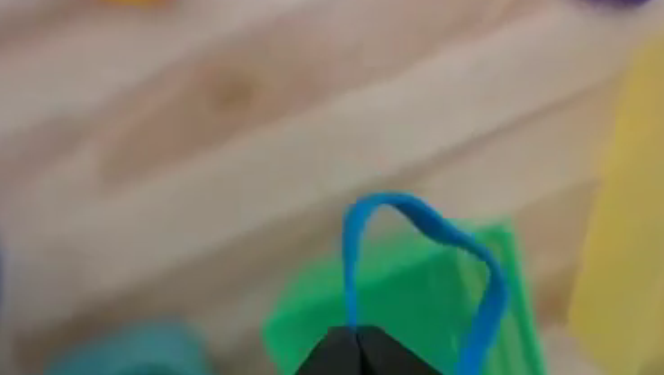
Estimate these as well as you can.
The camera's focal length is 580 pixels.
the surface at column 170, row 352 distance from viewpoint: 246 mm
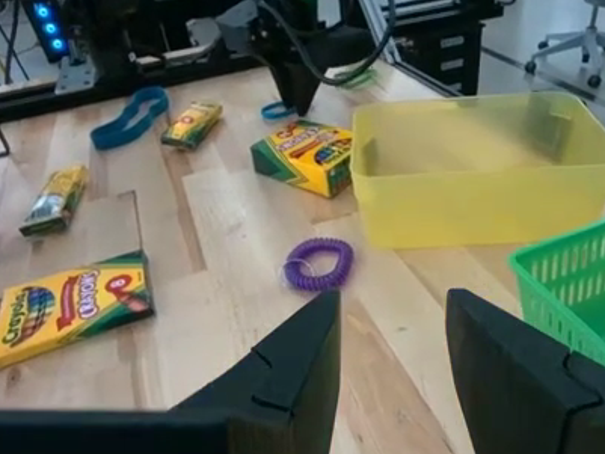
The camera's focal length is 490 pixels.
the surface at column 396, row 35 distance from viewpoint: 801 mm
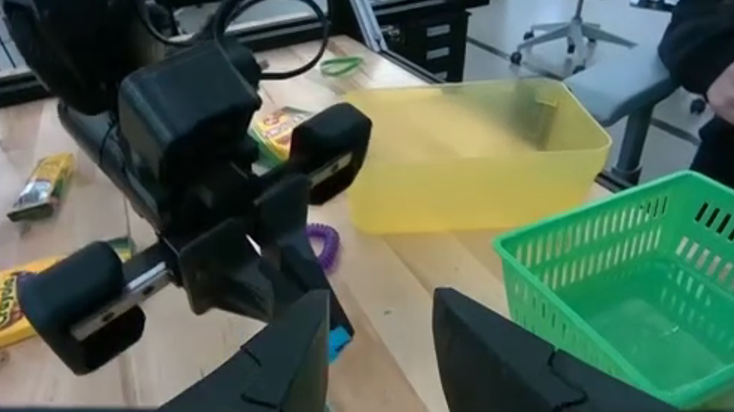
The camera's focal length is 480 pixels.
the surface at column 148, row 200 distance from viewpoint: 218 mm
